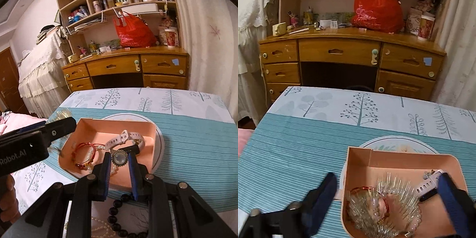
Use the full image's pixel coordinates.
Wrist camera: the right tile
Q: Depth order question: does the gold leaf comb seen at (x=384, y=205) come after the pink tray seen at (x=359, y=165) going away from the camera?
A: No.
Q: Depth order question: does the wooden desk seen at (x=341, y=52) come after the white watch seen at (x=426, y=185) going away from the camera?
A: Yes.
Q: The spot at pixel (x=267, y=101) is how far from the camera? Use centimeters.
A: 109.9
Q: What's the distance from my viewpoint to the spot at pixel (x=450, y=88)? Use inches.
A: 24.6
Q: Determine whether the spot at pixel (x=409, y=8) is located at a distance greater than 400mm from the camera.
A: Yes.
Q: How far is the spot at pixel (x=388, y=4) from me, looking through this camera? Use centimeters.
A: 67.9
